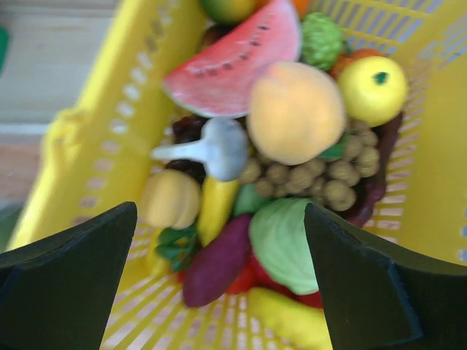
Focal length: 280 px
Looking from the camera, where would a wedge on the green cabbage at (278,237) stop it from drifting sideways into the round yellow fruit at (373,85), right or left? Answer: right
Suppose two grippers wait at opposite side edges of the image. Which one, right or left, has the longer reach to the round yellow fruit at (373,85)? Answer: left
